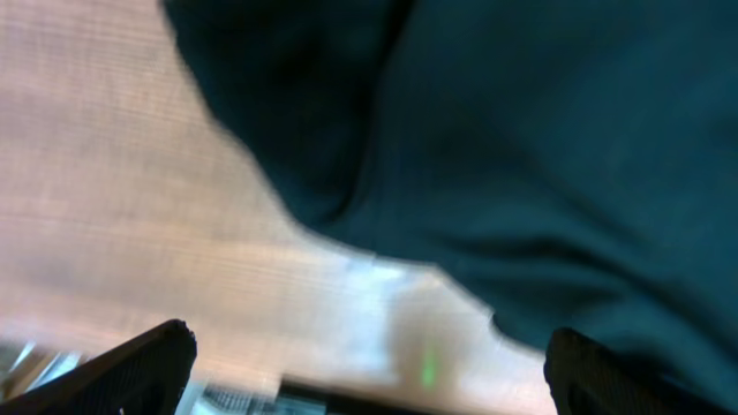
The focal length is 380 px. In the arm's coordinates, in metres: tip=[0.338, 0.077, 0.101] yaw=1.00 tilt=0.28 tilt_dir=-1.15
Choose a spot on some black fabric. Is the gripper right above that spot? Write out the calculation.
Black fabric: pixel (492, 140)
Going straight down, the gripper lands at: (406, 138)
Offset right in the image ≈ 0.039 m
Offset up in the image ≈ 0.002 m
Image right, in the arm's axes = (cos(yaw), sin(yaw)) = (cos(1.00), sin(1.00)) = (0.540, 0.841)
Image up, in the arm's axes = (-sin(yaw), cos(yaw)) = (-0.841, 0.540)
Move = offset right × image right + offset up × image up = 0.039 × (0.540, 0.841) + 0.002 × (-0.841, 0.540) = (0.019, 0.034) m
New position = tip + move = (0.338, 0.077) + (0.019, 0.034) = (0.357, 0.111) m
Length of the move = √(0.019² + 0.034²) = 0.039 m
Lined up (within 0.02 m)? 0.039 ≥ 0.02, so no
